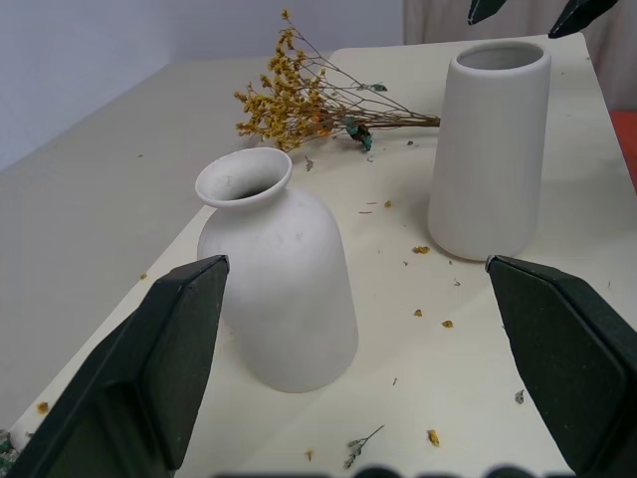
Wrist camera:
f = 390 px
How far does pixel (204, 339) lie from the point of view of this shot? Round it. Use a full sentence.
The z-distance from the camera to pixel (204, 339) is 8 cm.
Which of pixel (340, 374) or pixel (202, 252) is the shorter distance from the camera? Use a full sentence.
Between pixel (202, 252) and pixel (340, 374), the nearer to the camera turns out to be pixel (202, 252).
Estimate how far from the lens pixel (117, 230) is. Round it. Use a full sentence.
Pixel (117, 230) lies at roughly 41 cm from the camera.
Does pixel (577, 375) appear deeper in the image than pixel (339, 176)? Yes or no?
No.
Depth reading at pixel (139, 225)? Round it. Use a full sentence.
The distance between the lens and pixel (139, 225) is 41 cm.
